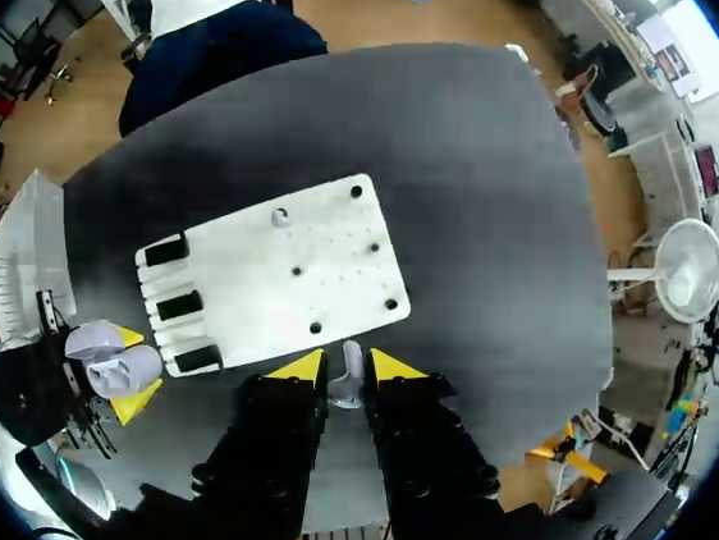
lens-to-point at (311, 215) distance: 10.7 inches
the point at (531, 182) depth estimate: 12.2 inches
the point at (307, 193) camera range: 10.7 inches
